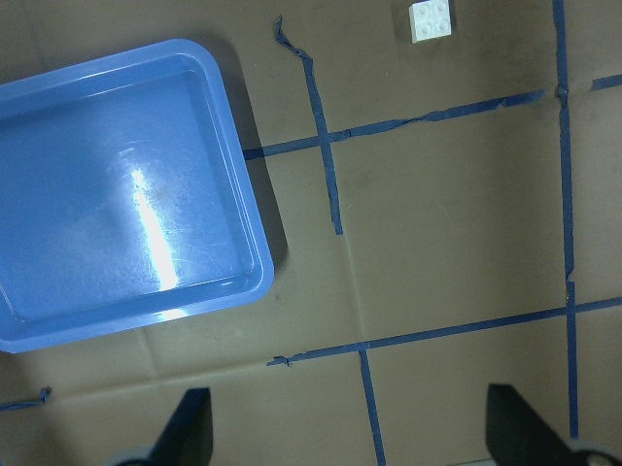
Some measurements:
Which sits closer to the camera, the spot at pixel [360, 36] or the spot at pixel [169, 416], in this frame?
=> spot at pixel [360, 36]
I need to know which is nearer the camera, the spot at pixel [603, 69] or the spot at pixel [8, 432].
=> spot at pixel [603, 69]
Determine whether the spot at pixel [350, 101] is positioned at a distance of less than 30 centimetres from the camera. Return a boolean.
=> False
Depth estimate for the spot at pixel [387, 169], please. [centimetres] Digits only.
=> 46.5
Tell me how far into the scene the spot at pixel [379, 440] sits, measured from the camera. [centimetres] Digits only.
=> 56.2
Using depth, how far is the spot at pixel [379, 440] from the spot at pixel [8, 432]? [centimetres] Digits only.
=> 46.7
